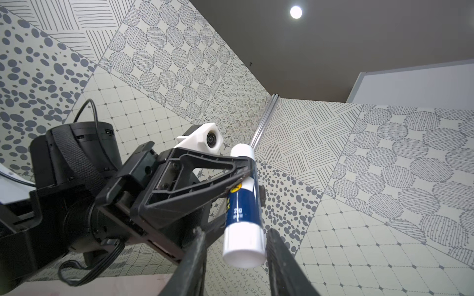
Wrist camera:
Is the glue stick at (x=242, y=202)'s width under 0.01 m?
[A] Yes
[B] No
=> B
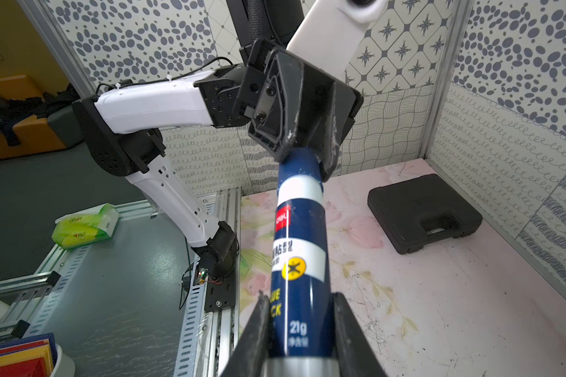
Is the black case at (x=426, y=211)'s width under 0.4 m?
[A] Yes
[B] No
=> A
